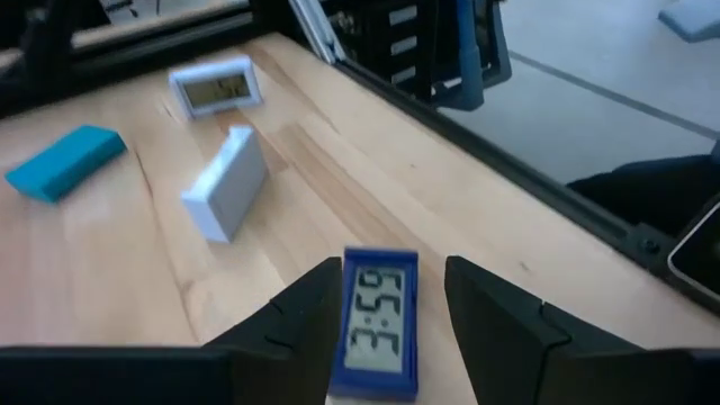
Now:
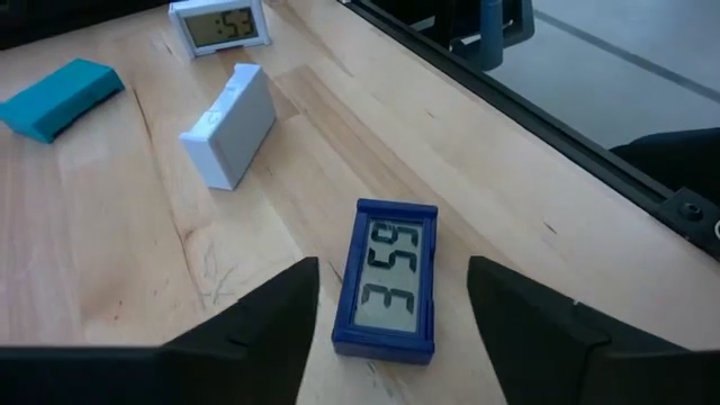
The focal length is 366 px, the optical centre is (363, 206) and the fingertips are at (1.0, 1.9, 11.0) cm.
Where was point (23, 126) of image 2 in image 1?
[30, 189]
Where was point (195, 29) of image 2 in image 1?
[193, 94]
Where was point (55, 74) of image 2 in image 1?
[62, 142]
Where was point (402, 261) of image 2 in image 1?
[386, 304]
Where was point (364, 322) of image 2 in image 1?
[353, 364]
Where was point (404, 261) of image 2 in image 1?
[389, 304]
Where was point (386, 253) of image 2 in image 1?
[372, 297]
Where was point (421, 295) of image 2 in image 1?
[405, 336]
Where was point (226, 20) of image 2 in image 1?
[222, 84]
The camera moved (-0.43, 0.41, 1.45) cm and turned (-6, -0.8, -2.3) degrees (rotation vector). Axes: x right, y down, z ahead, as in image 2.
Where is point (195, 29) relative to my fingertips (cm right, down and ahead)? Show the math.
Match in image 1: (193, 94)
Lens distortion: small, but the shift is too small to rely on once the turn is undone
Estimated depth: about 25.4 cm
Right of the camera: about -11.8 cm
Down from the camera: about -12.4 cm
From the fingertips = (right, down, depth) - fingertips = (-11.8, -12.4, 25.4) - (1.0, 1.9, 11.0) = (-12.8, -14.3, 14.4) cm
If I closed now, would that point be between the fingertips? no
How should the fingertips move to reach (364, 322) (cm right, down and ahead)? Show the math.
Match in image 1: (353, 364)
Lens distortion: small
Corrected for the turn = (353, 364) rotated by (6, 0.8, 2.3) degrees = (353, 320)
Shift in x = 353 - 364 = -11 px
Pixels from centre = 353 - 363 = -10 px
Depth = (focal length * move right - pixels from centre * move ahead) / shift = (366 * (-0.43) - (-10) * 1.45) / (-11) = (-157.38 - (-14.5)) / (-11) = -142.88 / (-11) = 13.0 cm
Right of the camera = (x - centre x) * depth / focal length = (364 - 363) * 13.0 / 366 = 0.0 cm
Down from the camera = (y - centre y) * depth / focal length = (322 - 206) * 13.0 / 366 = 4.1 cm
From the fingertips = (right, down, depth) - fingertips = (0.0, 4.1, 13.0) - (1.0, 1.9, 11.0) = (-1.0, 2.2, 2.0) cm
If I closed now, would that point be between the fingertips? no
